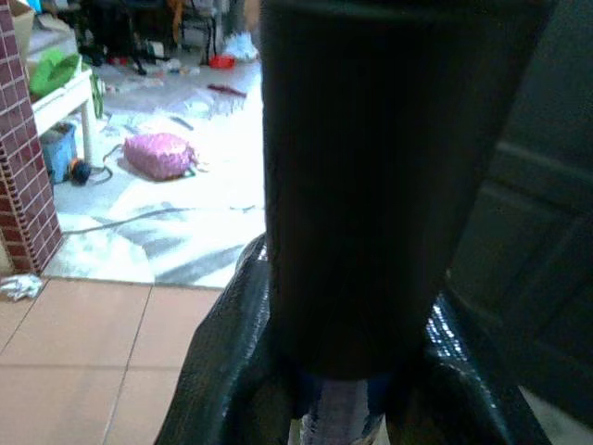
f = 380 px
**Question:** Depth reading at the point at 98,287? In inches, please. Roughly is fine.
**Answer:** 43 inches.

**Question:** How far off is the point at 99,349 from whoever took this picture? In inches, please. Roughly is fine.
**Answer:** 37 inches.

**Question:** At what distance from the camera does the point at 44,101 appear? In inches, please. Roughly is fine.
**Answer:** 45 inches.

